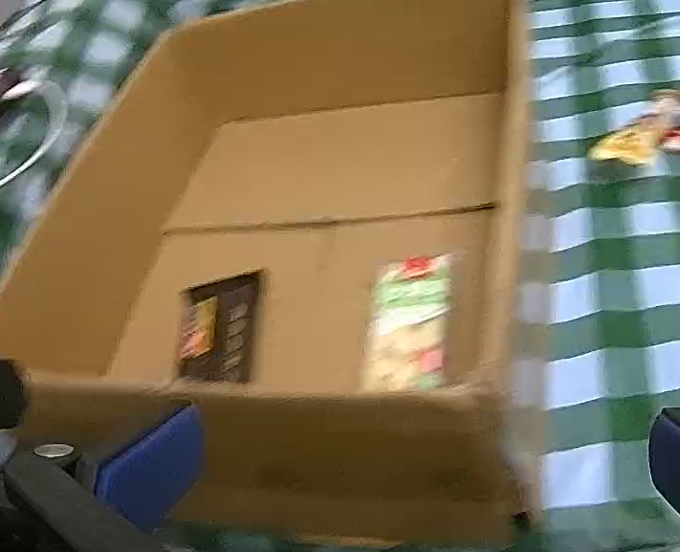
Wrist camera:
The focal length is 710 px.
Query: What distance separates the spot at pixel <572, 321> from the camera?
Result: Approximately 15.7 in.
Query: How much distance separates the camera from the spot at pixel <522, 117>?
Result: Approximately 13.2 in.
Query: In the actual world, the spot at pixel <368, 171> is how far from the spot at pixel <572, 318>?
Result: Approximately 7.4 in.
